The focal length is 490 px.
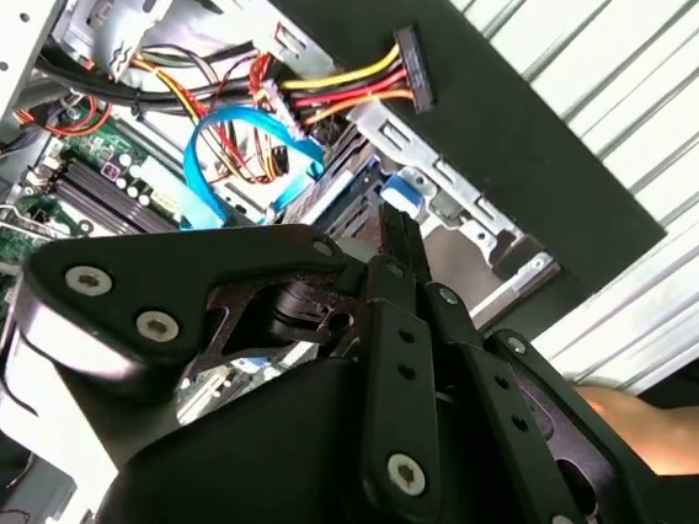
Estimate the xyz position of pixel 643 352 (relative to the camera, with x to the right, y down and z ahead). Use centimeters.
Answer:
(26.1, 8.1, 42.5)

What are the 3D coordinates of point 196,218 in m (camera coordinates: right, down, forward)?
(-0.047, -0.013, 0.151)

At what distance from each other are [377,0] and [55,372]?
13.5 cm

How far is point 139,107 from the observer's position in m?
0.284

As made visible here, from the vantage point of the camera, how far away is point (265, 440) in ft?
0.223

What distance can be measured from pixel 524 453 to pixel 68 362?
0.071 m

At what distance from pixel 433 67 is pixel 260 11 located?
0.191ft

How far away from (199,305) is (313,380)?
0.023 metres

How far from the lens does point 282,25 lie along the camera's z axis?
0.517 feet

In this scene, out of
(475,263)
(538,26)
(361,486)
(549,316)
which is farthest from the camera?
(538,26)

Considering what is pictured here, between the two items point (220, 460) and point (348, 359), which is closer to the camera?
point (220, 460)

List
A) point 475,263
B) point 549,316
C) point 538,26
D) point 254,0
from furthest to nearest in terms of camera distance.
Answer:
point 538,26
point 475,263
point 549,316
point 254,0

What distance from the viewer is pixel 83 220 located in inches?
14.29

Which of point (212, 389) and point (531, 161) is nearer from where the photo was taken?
point (531, 161)

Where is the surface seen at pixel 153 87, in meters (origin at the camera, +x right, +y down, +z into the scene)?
(-0.120, -0.107, 0.299)

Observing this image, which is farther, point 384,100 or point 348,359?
point 384,100

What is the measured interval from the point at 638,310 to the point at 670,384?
16.8 cm

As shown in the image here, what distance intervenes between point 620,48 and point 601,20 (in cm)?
2.3

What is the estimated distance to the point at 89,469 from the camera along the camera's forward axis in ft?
0.228

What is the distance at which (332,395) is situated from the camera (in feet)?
0.268

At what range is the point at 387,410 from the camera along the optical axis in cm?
7.3

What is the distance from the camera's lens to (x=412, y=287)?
11.9 cm

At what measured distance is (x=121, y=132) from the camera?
336 mm
